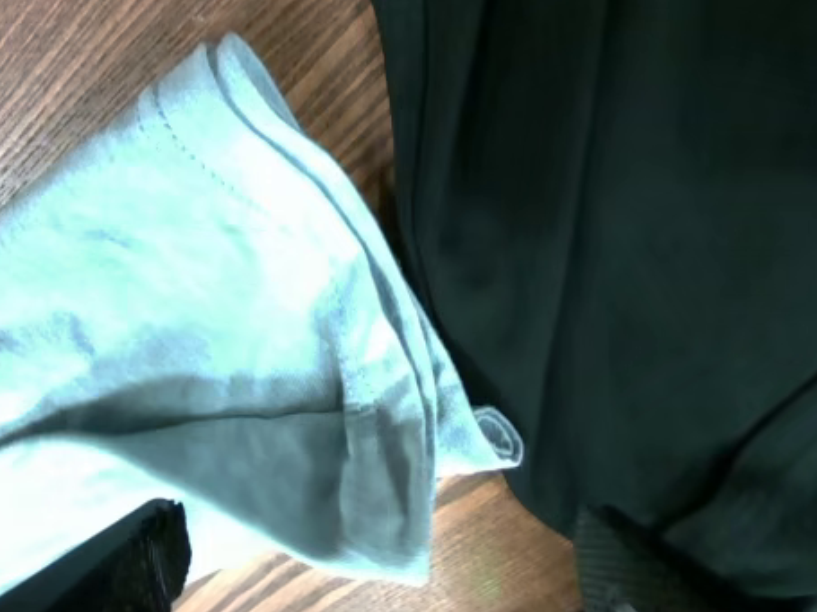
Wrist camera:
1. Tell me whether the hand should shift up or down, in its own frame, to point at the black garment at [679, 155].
up
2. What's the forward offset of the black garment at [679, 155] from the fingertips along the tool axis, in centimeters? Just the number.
8.9
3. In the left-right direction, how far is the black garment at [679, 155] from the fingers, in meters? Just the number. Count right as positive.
+0.080
